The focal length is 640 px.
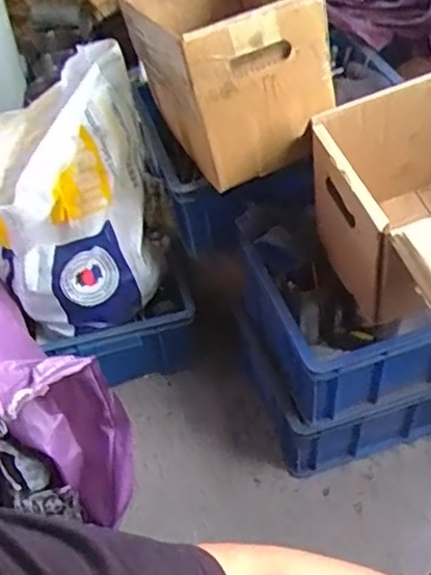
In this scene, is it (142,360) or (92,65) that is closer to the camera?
(92,65)

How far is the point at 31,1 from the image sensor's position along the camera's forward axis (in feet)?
5.804

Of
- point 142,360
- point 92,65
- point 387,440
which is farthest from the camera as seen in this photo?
point 142,360

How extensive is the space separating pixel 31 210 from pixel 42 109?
13.8 centimetres

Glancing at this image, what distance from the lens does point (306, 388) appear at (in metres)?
0.837

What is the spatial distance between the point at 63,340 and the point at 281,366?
0.352m

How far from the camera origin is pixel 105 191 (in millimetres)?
955

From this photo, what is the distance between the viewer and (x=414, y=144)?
34.14 inches

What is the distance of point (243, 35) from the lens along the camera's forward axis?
2.539 feet

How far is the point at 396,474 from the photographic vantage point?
3.196ft

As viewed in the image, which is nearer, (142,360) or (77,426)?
(77,426)

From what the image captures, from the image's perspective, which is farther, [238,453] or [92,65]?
[238,453]

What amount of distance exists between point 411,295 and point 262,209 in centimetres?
27.1

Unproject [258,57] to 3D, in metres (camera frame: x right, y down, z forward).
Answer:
(0.052, -0.275, 0.795)

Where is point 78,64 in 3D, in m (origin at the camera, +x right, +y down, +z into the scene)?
(-0.186, -0.301, 0.907)

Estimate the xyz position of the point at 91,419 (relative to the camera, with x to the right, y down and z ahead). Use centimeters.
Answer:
(-16.7, 18.0, 86.8)

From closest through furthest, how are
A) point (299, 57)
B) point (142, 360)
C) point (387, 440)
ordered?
point (299, 57) < point (387, 440) < point (142, 360)

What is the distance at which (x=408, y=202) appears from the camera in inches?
37.50

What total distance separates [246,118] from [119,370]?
501mm

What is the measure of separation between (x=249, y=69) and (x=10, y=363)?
1.461 ft

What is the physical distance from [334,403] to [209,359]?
0.320 meters

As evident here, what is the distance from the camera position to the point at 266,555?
0.358 m

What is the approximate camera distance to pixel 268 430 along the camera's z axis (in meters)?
1.033
